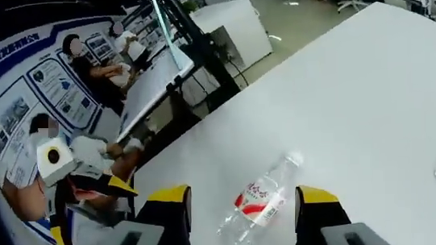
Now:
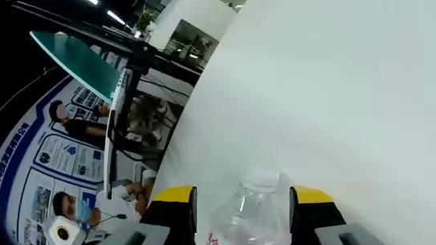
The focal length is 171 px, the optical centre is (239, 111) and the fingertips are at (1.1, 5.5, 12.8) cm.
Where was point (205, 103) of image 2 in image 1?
[242, 110]
